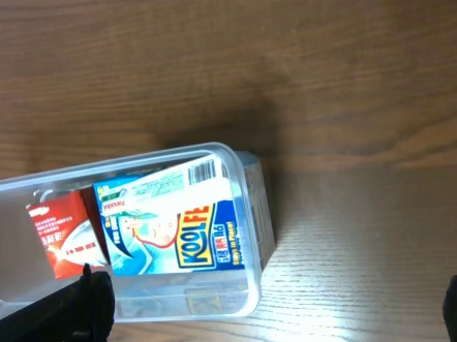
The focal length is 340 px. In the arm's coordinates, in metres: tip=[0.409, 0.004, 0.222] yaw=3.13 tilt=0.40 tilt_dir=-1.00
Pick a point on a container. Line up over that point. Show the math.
Container: at (2, 274)
Spot straight below the gripper: (335, 191)
Error right in the image ≈ -0.348 m
Error up in the image ≈ -0.096 m
Image right, in the arm's axes = (cos(yaw), sin(yaw)) = (cos(3.13), sin(3.13)) = (-1.000, 0.012)
Image up, in the arm's axes = (-sin(yaw), cos(yaw)) = (-0.012, -1.000)
Move = error right × image right + error up × image up = -0.348 × (-1.000, 0.012) + (-0.096) × (-0.012, -1.000) = (0.349, 0.092) m
New position = tip + move = (0.409, 0.004) + (0.349, 0.092) = (0.758, 0.096) m
Length of the move = √(0.349² + 0.092²) = 0.361 m
Lined up already (within 0.02 m)? 0.361 ≥ 0.02, so no
